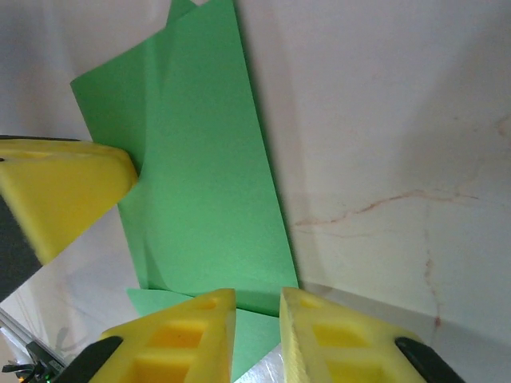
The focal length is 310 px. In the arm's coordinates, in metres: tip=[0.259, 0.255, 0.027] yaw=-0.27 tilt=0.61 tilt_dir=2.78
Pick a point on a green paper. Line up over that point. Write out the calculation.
Green paper: at (258, 331)
Spot straight below the gripper: (283, 277)
Error right in the picture ≈ -0.011 m
Error up in the picture ≈ -0.032 m
Picture right, in the arm's axes = (cos(yaw), sin(yaw)) = (cos(-0.27), sin(-0.27)) = (0.964, -0.267)
Picture up, in the arm's axes = (-sin(yaw), cos(yaw)) = (0.267, 0.964)
Move = error right × picture right + error up × picture up = -0.011 × (0.964, -0.267) + (-0.032) × (0.267, 0.964) = (-0.019, -0.028) m
Target = tip + move = (0.259, 0.255) + (-0.019, -0.028) = (0.240, 0.227) m
Length of the move = √((-0.019)² + (-0.028)²) = 0.034 m
Lined up to begin with (within 0.02 m)? 0.034 ≥ 0.02, so no
